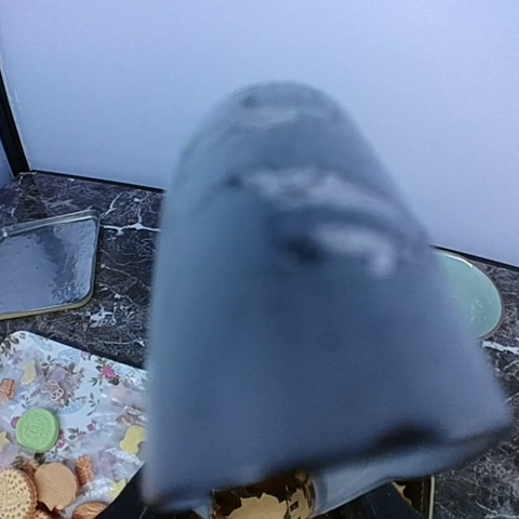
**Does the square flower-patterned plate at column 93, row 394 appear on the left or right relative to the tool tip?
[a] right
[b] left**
b

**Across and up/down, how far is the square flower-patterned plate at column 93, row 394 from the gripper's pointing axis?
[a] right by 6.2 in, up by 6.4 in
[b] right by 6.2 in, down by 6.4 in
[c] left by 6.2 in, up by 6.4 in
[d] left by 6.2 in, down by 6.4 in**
d

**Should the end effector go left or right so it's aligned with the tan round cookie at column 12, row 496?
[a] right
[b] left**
b

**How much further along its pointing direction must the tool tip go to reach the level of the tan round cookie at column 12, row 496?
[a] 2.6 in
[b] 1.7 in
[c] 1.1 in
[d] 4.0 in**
b

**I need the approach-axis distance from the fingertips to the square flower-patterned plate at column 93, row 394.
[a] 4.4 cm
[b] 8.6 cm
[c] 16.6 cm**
c

